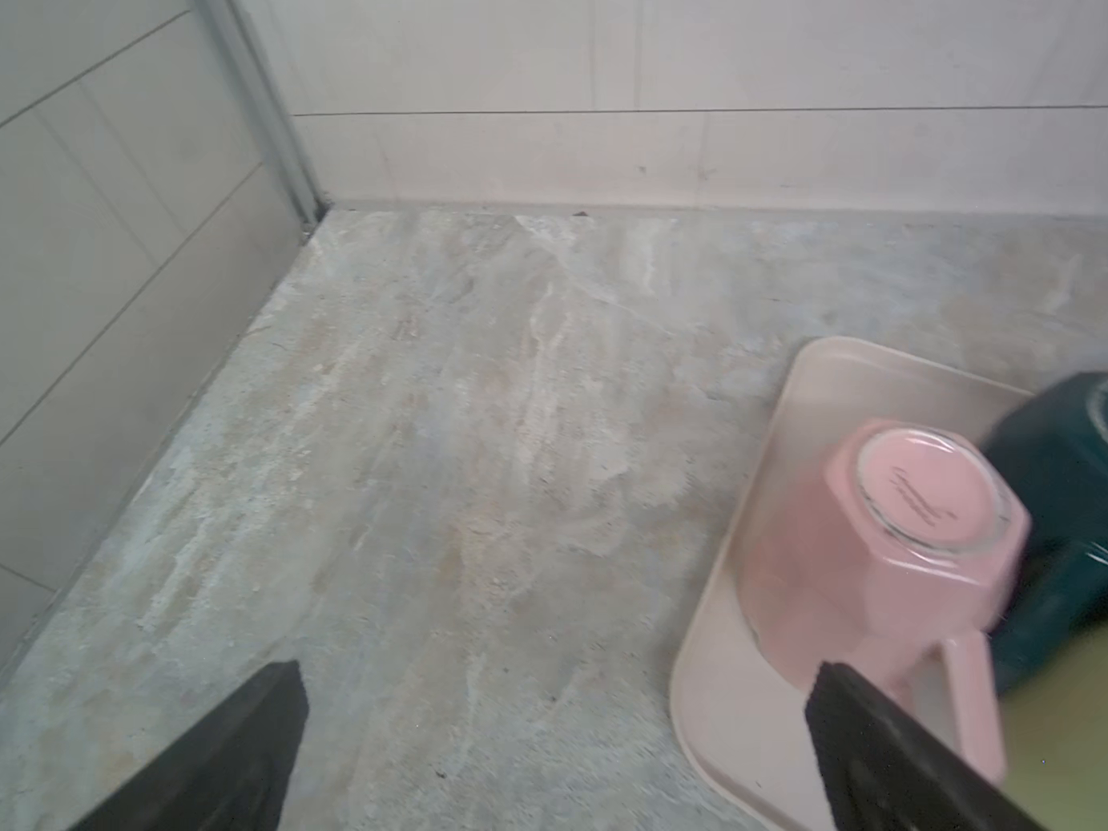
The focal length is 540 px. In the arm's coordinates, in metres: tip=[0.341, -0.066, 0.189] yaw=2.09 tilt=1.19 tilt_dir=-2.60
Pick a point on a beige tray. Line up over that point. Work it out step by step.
Beige tray: pixel (739, 716)
Where the gripper would land: (581, 811)
Offset right in the picture: about 0.073 m
Offset up in the picture: about 0.031 m
Picture right, in the arm's axes = (cos(yaw), sin(yaw)) = (cos(2.09), sin(2.09)) = (-0.496, 0.868)
Picture up, in the arm's axes = (-sin(yaw), cos(yaw)) = (-0.868, -0.496)
Move = offset right * picture right + offset up * picture up = 0.073 * (-0.496, 0.868) + 0.031 * (-0.868, -0.496) = (-0.063, 0.048) m
Goal = tip + move = (0.341, -0.066) + (-0.063, 0.048) = (0.278, -0.018) m
Distance to move = sqrt((-0.063)^2 + 0.048^2) = 0.079 m
Lined up to begin with (within 0.02 m)? 0.079 >= 0.02, so no
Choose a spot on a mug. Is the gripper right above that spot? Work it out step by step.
Mug: pixel (878, 565)
Where the gripper would land: (581, 811)
Offset right in the picture: about 0.103 m
Offset up in the picture: about 0.048 m
Picture right, in the arm's axes = (cos(yaw), sin(yaw)) = (cos(2.09), sin(2.09)) = (-0.496, 0.868)
Picture up, in the arm's axes = (-sin(yaw), cos(yaw)) = (-0.868, -0.496)
Move = offset right * picture right + offset up * picture up = 0.103 * (-0.496, 0.868) + 0.048 * (-0.868, -0.496) = (-0.093, 0.066) m
Goal = tip + move = (0.341, -0.066) + (-0.093, 0.066) = (0.248, 0.000) m
Distance to move = sqrt((-0.093)^2 + 0.066^2) = 0.114 m
Lined up (within 0.02 m)? 0.114 >= 0.02, so no
